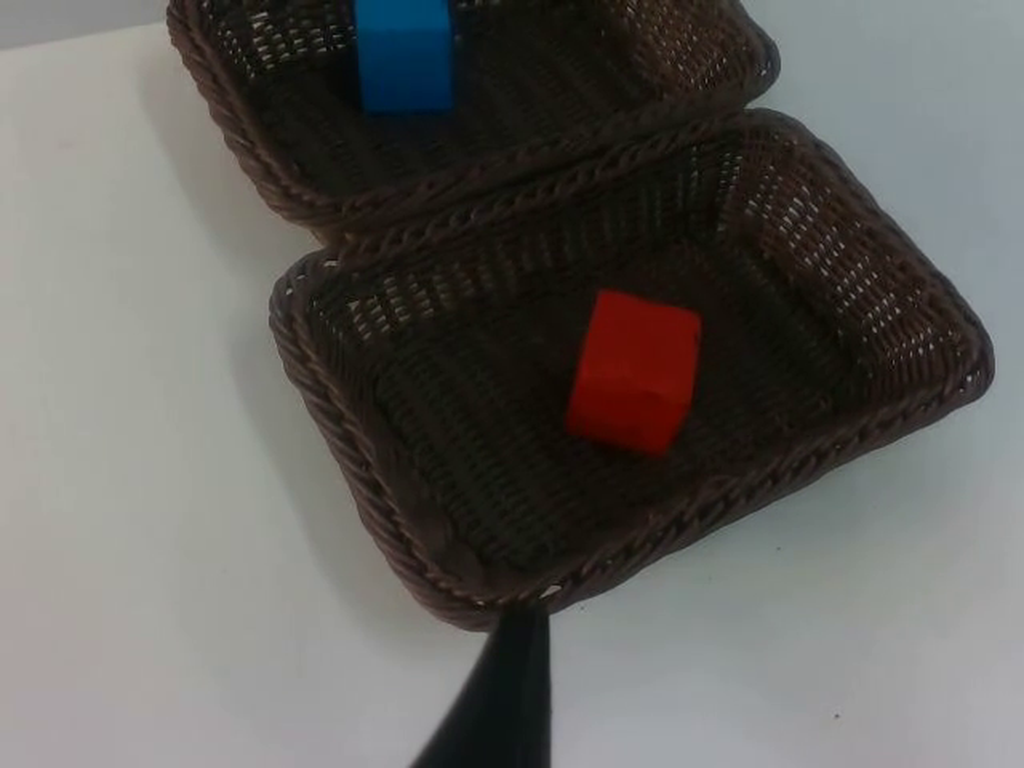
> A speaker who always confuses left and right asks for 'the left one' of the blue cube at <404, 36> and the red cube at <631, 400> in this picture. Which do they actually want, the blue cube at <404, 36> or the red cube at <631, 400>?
the red cube
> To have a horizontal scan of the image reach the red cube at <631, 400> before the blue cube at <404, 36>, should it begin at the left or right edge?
right
